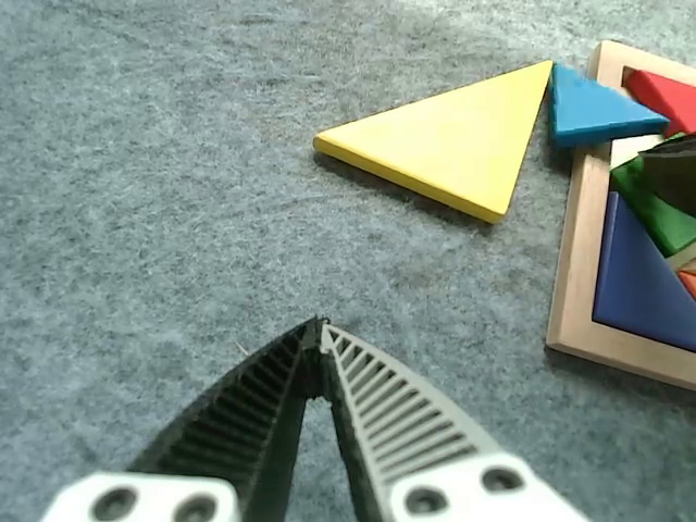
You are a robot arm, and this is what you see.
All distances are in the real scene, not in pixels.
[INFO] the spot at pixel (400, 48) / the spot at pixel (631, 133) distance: 8.6 cm
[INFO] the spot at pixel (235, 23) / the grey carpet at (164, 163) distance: 6.1 cm
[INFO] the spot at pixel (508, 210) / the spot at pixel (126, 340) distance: 13.1 cm
